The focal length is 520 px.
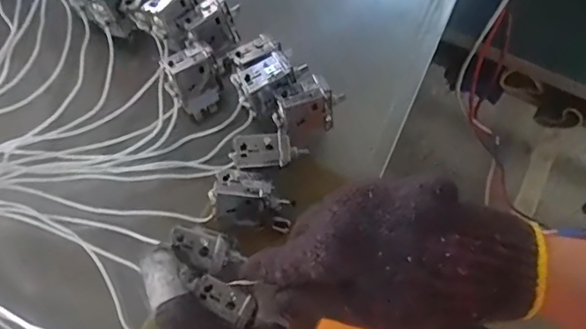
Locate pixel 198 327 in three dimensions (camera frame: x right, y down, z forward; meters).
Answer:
(-0.053, 0.090, 0.287)

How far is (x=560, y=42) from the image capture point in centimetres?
61.8

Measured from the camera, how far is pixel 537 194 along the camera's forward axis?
124.0cm

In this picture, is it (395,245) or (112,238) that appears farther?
(112,238)

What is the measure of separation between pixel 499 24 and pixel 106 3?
355 millimetres

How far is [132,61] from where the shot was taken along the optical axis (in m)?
0.476

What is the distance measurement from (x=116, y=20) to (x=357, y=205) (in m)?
0.287

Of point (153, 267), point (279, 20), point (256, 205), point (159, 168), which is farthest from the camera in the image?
point (279, 20)

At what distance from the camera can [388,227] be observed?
243mm

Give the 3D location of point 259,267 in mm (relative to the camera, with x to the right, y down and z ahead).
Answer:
(-20, 60, 301)

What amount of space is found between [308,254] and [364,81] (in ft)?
2.082

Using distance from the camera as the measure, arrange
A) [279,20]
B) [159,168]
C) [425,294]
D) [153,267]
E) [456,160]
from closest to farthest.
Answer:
[425,294] < [153,267] < [159,168] < [279,20] < [456,160]

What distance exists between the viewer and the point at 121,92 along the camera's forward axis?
0.474 meters

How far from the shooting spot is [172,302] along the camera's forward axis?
0.291 m

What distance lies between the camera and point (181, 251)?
33.6cm

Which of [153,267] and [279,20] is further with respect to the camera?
[279,20]

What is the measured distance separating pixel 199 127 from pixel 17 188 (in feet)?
0.475

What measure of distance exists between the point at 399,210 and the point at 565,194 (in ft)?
4.162

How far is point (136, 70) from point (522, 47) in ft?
1.595

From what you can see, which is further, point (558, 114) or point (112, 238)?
point (558, 114)

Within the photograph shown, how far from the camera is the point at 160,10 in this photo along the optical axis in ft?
1.335

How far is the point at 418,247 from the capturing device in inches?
9.39

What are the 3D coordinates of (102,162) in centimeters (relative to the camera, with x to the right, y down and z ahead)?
(-14.9, -0.1, 40.4)
